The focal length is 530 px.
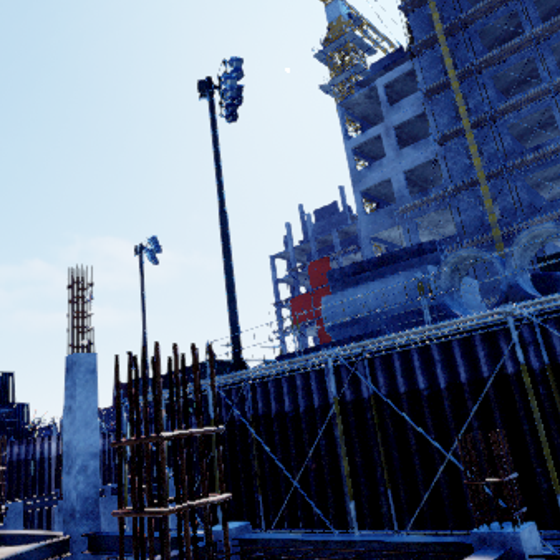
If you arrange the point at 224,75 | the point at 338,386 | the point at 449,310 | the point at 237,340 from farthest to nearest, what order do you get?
the point at 224,75 → the point at 237,340 → the point at 338,386 → the point at 449,310

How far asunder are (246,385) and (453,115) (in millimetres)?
30247

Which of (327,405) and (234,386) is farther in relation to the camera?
(234,386)

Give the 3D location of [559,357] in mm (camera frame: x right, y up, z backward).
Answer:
(5380, -1445, -10320)

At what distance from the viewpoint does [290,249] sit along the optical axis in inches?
3105

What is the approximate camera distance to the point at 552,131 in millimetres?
38083

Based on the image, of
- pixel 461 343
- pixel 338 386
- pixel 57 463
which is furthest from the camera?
pixel 57 463

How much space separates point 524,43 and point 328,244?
46.9 metres

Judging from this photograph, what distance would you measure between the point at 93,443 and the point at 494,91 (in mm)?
34589

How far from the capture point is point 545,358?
1034 cm

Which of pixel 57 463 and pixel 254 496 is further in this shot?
pixel 57 463

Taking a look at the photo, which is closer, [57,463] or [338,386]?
[338,386]

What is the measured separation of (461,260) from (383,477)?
17.7 ft

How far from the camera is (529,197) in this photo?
3397cm

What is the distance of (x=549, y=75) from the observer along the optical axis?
33.6 metres

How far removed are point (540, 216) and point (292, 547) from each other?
3078 cm

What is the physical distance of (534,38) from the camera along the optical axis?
3299 cm

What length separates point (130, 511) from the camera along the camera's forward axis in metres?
3.25

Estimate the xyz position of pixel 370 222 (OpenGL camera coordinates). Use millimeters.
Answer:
(7178, 4650, -41710)

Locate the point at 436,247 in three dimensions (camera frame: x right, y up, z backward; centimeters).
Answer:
(502, 109, -1690)

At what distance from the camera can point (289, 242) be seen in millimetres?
79218

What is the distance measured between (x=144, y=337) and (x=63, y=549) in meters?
22.1

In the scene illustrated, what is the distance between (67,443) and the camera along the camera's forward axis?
13306mm
